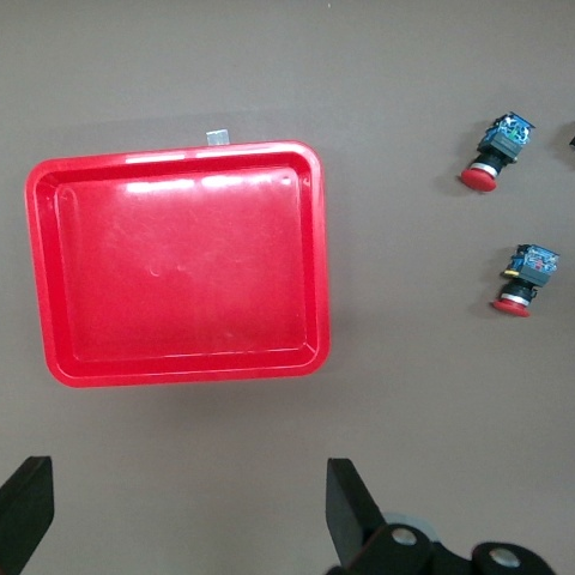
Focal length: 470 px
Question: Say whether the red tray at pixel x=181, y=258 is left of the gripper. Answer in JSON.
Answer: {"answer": true}

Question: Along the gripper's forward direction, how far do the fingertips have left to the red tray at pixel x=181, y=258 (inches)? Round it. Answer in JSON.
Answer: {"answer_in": 16}

